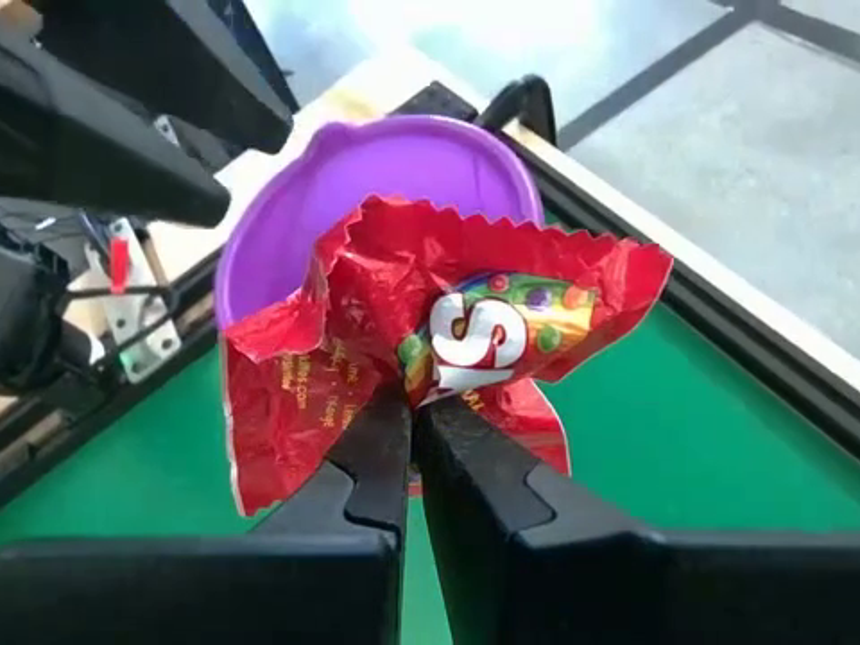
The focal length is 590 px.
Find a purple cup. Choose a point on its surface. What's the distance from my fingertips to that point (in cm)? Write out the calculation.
Where the fingertips would meet: at (426, 421), depth ≈ 10.9 cm
Purple cup: at (414, 158), depth ≈ 32.8 cm
Ahead = object depth − fingertip depth = 32.8 − 10.9 = 21.9 cm
Right of the fingertips ≈ 1.5 cm
Down from the fingertips ≈ -11.0 cm
Total distance = √(ahead² + right² + down²) = √(21.9² + 1.5² + (-11.0)²) = 24.6 cm
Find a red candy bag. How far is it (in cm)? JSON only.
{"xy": [450, 305], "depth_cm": 10.4}
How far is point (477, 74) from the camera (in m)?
1.789
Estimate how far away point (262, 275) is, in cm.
33.1
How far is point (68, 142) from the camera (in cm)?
11.4
